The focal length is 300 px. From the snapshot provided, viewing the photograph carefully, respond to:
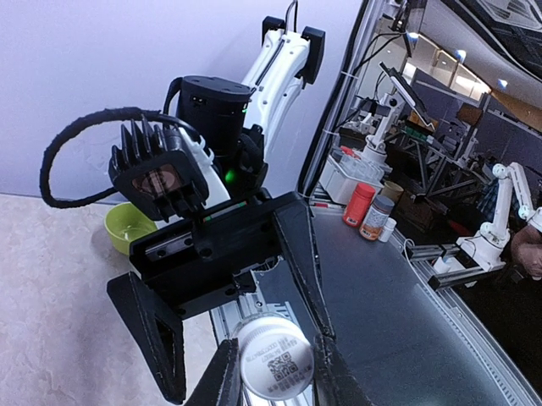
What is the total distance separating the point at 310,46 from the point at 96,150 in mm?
475

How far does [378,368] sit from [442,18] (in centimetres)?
485.2

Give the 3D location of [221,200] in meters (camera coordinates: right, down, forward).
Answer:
(-0.032, -0.002, 0.188)

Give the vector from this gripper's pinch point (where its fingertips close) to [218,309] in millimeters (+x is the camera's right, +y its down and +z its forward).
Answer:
(-79, 105, 323)

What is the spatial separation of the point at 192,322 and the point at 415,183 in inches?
139.86

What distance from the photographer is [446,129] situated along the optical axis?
321.1cm

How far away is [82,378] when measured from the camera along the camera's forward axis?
0.25 metres

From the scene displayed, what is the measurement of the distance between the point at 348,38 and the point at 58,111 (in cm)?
64.6

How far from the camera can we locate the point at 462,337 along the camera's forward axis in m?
0.48

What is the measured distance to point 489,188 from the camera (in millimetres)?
2232

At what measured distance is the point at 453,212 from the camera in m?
2.18

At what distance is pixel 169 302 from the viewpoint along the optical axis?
0.19m

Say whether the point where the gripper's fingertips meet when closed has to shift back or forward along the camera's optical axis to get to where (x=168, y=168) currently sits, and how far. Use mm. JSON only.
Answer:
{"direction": "forward", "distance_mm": 26}

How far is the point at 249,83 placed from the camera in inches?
13.44

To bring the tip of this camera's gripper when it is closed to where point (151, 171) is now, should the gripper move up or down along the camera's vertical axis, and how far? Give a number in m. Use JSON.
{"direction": "up", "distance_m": 0.064}

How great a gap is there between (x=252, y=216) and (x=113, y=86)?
1.657 feet

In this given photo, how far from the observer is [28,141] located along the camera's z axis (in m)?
0.48

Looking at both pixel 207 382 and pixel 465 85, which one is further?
pixel 465 85

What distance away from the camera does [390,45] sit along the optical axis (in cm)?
64.4

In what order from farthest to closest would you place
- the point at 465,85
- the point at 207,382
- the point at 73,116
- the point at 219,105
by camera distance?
the point at 465,85
the point at 73,116
the point at 219,105
the point at 207,382

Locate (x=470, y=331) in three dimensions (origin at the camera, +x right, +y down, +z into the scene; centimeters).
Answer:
(42.4, 27.5, 50.0)

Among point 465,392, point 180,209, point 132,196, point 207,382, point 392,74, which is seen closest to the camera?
point 207,382

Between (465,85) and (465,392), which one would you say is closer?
(465,392)

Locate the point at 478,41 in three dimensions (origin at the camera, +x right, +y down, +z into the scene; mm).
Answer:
(3282, -2579, 3455)

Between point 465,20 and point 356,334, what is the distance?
480.4 centimetres

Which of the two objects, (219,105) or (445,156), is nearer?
(219,105)

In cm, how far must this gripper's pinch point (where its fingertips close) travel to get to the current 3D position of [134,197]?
8.8
